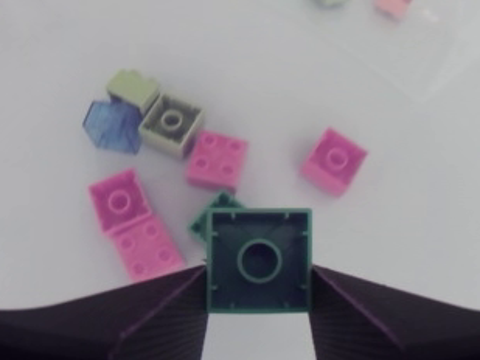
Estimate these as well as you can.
Operator: Estimate depth: the magenta brick near [331, 166].
Robot: Roughly 21.7 cm.
Operator: The magenta brick near [331, 166] width?
Robot: Roughly 3.0 cm.
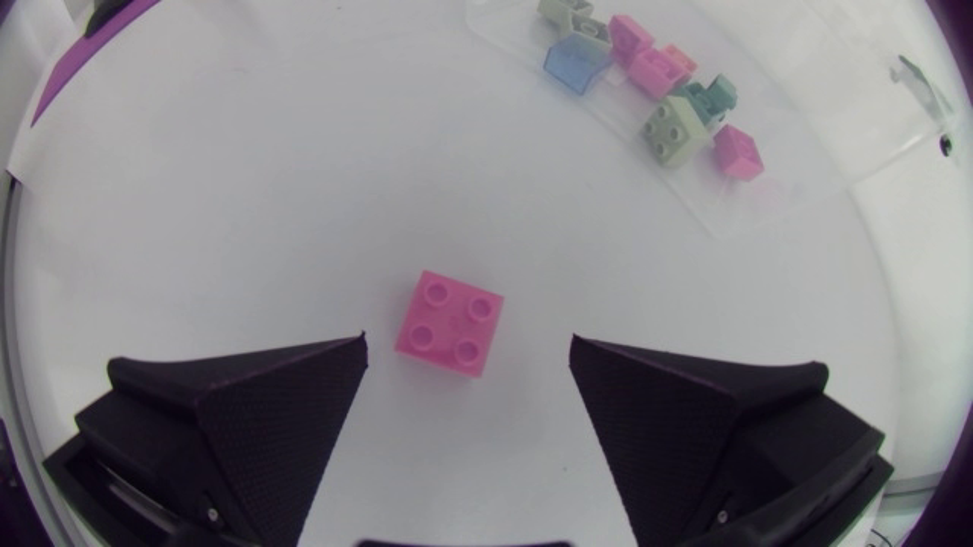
Operator: Estimate depth: the pink brick near [447, 331].
Robot: Roughly 11.8 cm.
Operator: The pink brick near [447, 331] width?
Robot: Roughly 3.0 cm.
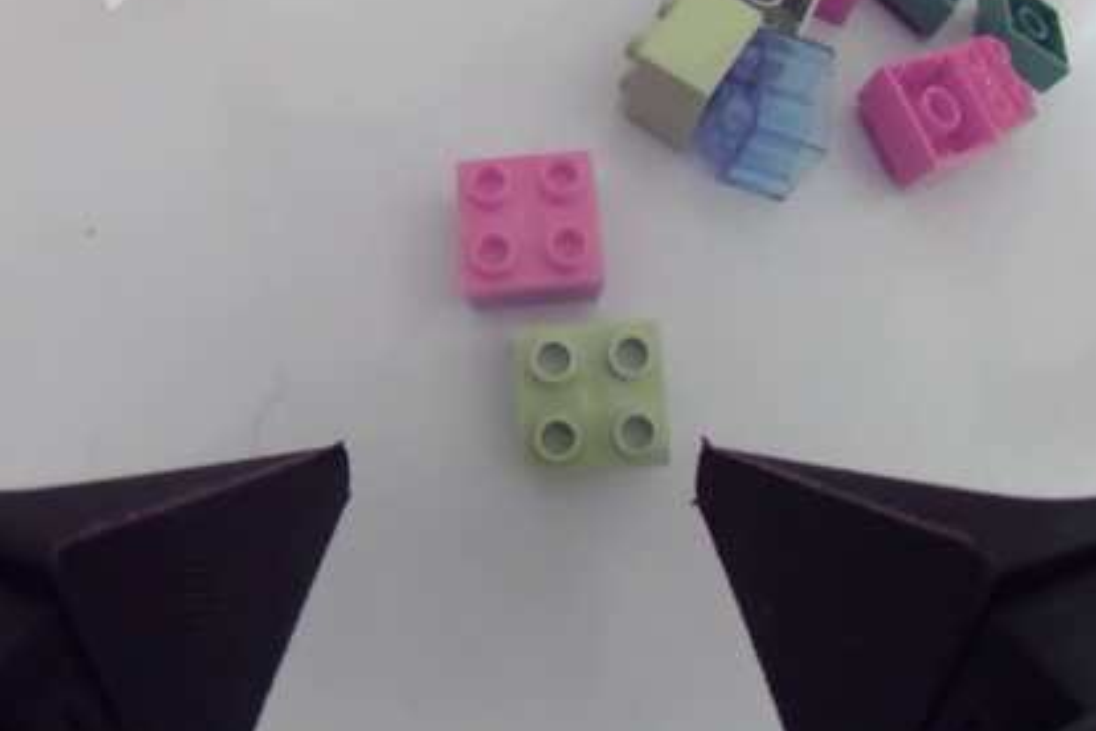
Operator: Estimate depth: the olive-green duplo brick near [684, 54].
Robot: Roughly 12.5 cm.
Operator: The green brick near [589, 366] width?
Robot: Roughly 3.1 cm.
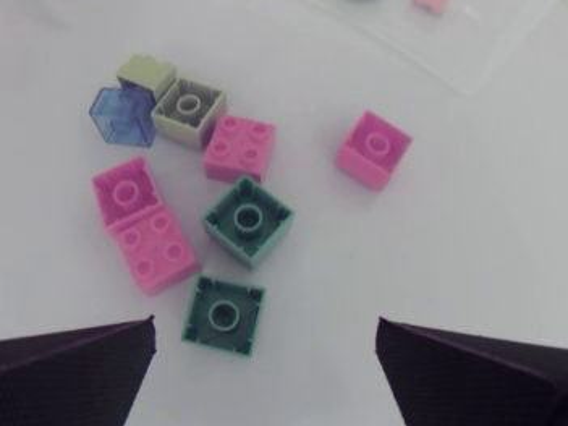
Operator: Estimate depth: the green brick near [222, 323].
Robot: Roughly 16.1 cm.
